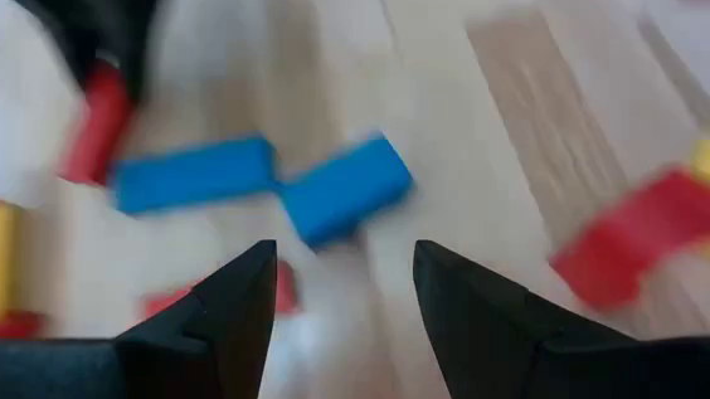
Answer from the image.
(1) To crop this photo so the red block at x=96, y=146 is cut out but the blue block at x=361, y=180 stays in, which side should be trimmed: left or right?
Solution: left
(2) Starting above the red block at x=96, y=146, does the gripper need to move right in the image to reach the blue block at x=361, y=180?
Solution: yes
